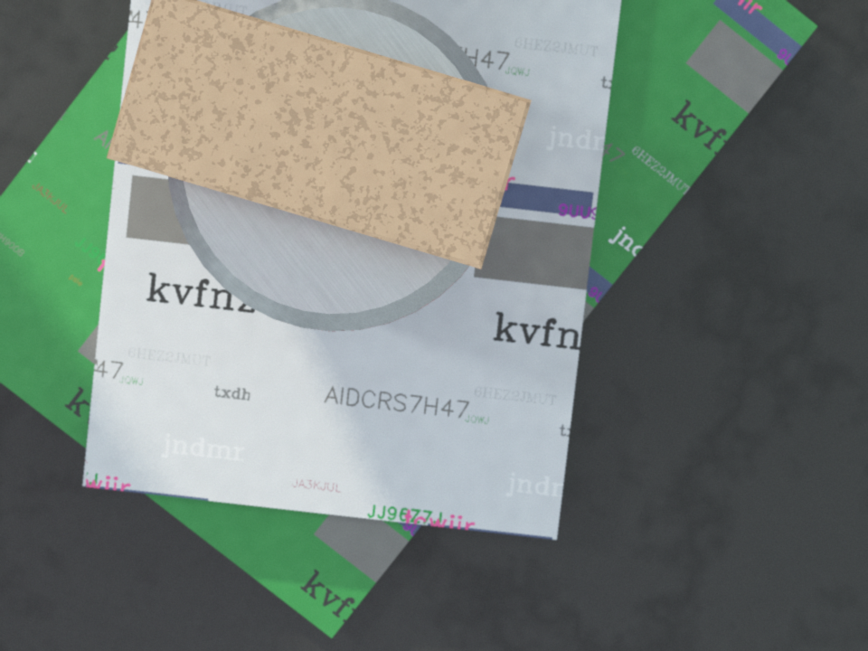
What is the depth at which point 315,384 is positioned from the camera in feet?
1.418

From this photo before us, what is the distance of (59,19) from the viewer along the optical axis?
1.473ft

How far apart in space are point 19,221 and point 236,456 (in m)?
0.097

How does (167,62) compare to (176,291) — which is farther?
(176,291)

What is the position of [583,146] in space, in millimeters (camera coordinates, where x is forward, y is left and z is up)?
(428, -43, 52)

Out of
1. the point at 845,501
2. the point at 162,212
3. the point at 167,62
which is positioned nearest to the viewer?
the point at 167,62

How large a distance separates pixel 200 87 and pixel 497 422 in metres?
0.176

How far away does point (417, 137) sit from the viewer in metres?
0.287

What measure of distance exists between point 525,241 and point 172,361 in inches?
4.29

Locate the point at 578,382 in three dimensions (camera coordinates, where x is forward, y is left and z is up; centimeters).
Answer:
(45.6, -4.5, -1.8)

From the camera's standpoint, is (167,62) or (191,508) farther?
(191,508)

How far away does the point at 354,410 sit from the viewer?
0.433 m

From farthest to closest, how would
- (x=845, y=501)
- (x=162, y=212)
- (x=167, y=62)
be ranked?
(x=845, y=501) > (x=162, y=212) > (x=167, y=62)

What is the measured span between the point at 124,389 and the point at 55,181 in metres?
0.067

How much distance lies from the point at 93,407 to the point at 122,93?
92mm

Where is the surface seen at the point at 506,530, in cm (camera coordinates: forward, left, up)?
(43.5, -2.1, -6.0)

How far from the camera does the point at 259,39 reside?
0.286m

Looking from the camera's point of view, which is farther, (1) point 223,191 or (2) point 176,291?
(2) point 176,291

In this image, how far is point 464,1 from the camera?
0.425 metres

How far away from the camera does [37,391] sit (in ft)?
1.463

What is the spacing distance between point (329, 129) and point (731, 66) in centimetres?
19.2

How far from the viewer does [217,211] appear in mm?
319

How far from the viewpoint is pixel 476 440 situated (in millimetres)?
433
